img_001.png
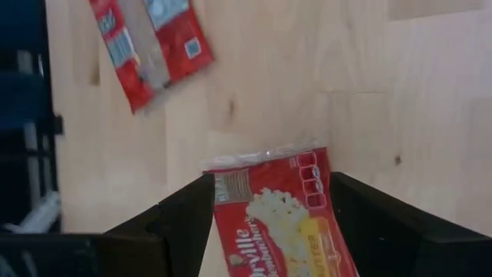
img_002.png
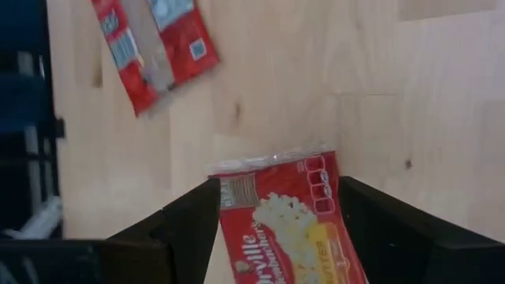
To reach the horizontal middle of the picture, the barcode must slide right.
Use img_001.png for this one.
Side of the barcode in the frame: left.
